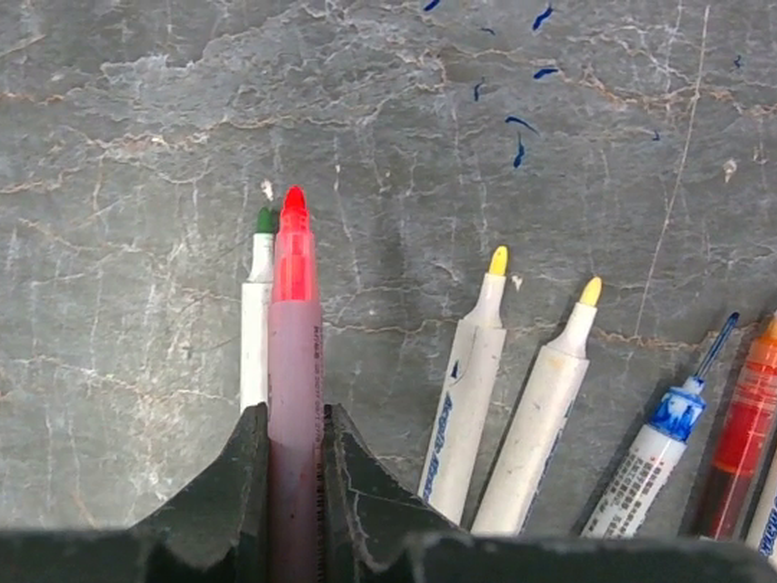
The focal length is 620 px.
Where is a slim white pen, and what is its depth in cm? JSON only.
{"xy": [481, 331], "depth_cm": 16.4}
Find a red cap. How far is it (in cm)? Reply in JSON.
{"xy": [294, 287], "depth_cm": 12.0}
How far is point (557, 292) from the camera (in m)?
0.165
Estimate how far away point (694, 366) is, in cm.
16.2
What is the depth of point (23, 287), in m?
0.190
